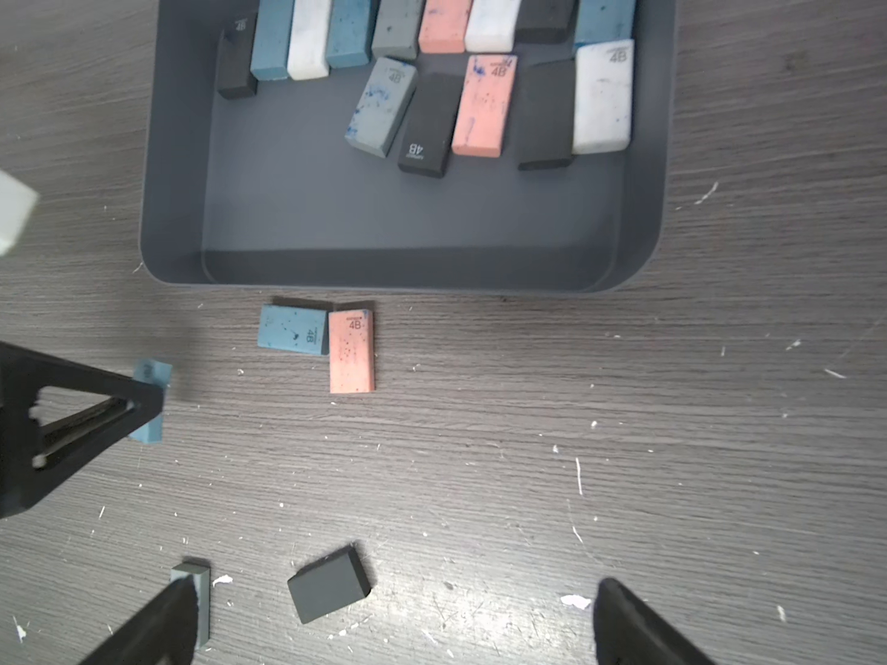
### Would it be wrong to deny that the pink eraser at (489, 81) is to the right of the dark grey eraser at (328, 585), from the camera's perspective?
yes

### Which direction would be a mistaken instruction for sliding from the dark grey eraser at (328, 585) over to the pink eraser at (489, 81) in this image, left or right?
left

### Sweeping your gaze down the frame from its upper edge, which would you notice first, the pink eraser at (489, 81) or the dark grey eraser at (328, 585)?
the pink eraser

